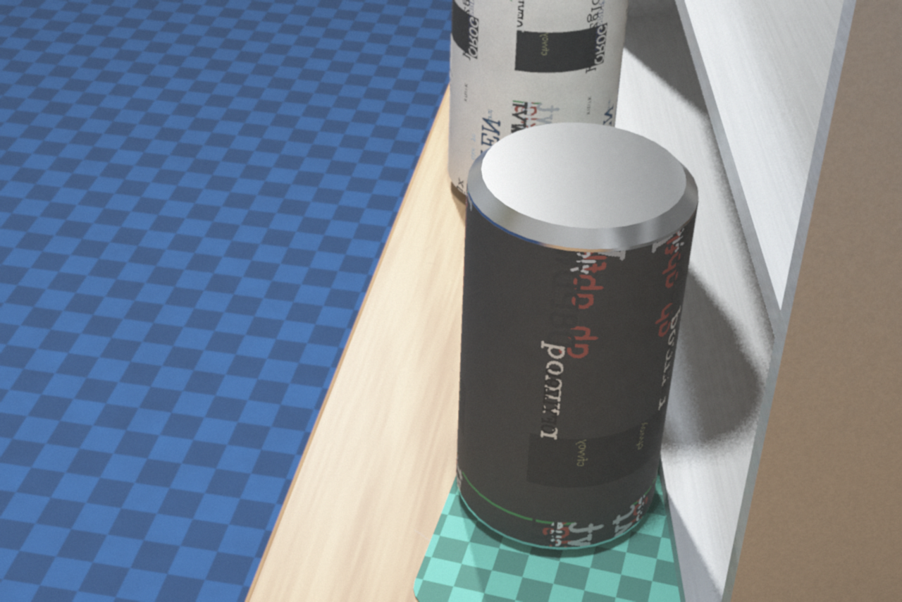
When pixel (764, 317) and the can at (569, 329) are compared by distance to the camera, the closer is the can at (569, 329).
The estimated depth of pixel (776, 89) from the camera is 16 inches.
The camera depth at pixel (659, 156) is 16 inches.
The camera sees pixel (724, 371) at a depth of 20 inches.
The distance between the camera and pixel (798, 545) comes out to 14 inches.
From where the picture was taken, pixel (789, 111) is about 15 inches away.
